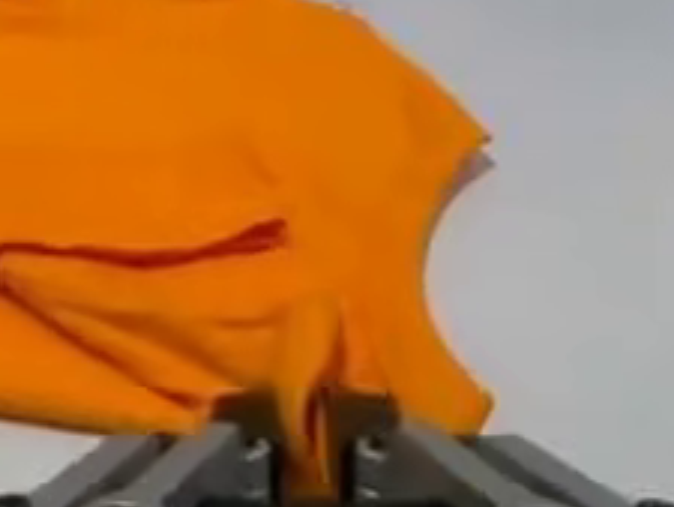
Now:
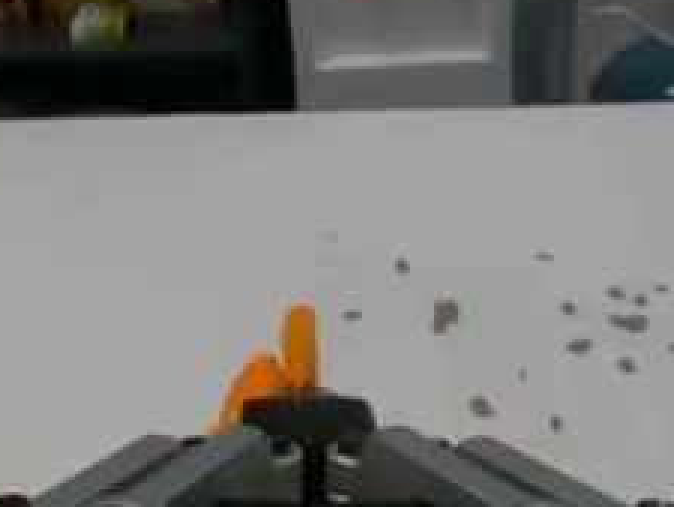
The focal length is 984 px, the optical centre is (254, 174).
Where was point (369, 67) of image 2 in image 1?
hidden
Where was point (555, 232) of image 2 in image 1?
out of view
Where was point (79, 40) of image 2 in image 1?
out of view
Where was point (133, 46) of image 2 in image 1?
out of view
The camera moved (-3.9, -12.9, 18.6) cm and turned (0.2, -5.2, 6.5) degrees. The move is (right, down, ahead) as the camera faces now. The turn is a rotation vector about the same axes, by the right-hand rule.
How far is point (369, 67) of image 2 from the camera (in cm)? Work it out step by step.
Match in image 1: hidden, so can't triangulate
Depth by eye ≈ 136.0 cm
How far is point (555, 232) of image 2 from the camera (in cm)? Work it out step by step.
Match in image 1: out of view, so can't triangulate
Depth by eye ≈ 34.5 cm
